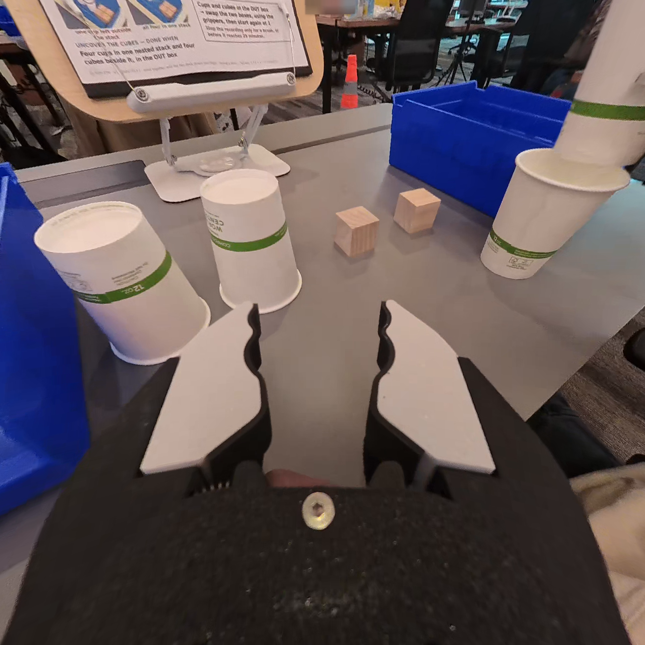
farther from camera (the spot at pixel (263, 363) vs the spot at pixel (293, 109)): the spot at pixel (293, 109)
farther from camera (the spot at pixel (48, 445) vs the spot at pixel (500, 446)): the spot at pixel (48, 445)
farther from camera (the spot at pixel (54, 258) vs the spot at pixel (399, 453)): the spot at pixel (54, 258)
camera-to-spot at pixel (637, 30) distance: 176 millimetres
